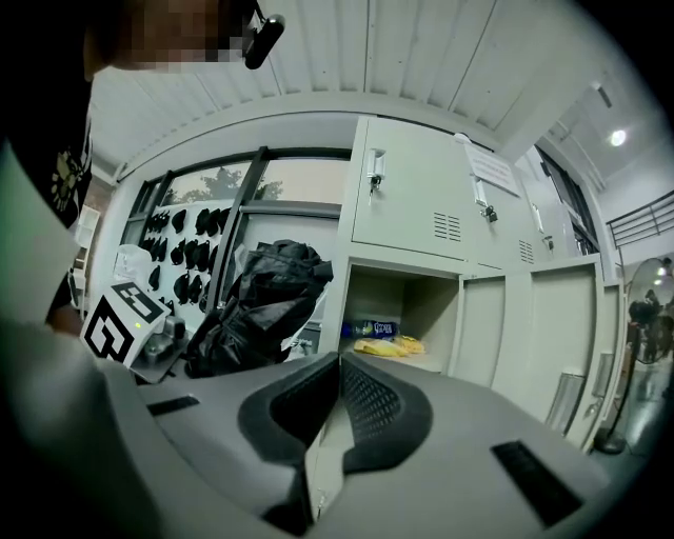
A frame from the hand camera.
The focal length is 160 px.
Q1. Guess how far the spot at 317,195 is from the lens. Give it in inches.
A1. 48.3 in.

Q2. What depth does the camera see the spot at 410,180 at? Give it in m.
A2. 0.333 m.

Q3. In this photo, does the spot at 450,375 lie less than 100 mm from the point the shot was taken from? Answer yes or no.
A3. No.

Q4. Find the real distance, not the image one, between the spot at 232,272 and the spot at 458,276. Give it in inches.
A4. 52.6 in.

